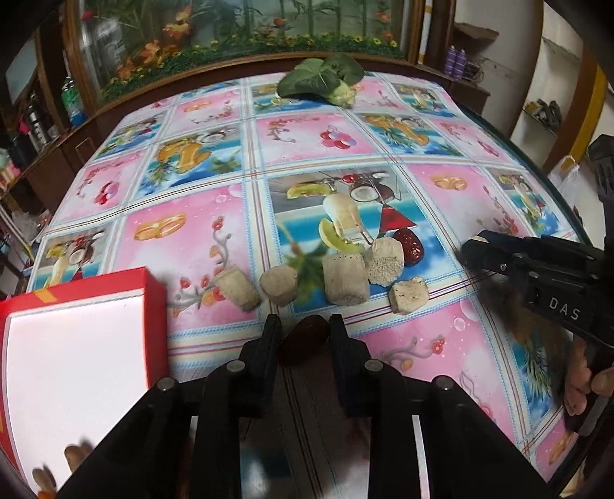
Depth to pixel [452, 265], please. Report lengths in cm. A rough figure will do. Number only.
15
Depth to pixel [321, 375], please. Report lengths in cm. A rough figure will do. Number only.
12
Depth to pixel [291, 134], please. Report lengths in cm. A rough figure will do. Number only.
25
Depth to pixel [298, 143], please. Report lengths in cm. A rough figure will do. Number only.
24
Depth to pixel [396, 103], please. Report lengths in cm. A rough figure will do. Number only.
35
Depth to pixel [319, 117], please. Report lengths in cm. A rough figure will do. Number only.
28
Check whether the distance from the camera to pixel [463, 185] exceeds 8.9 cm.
yep
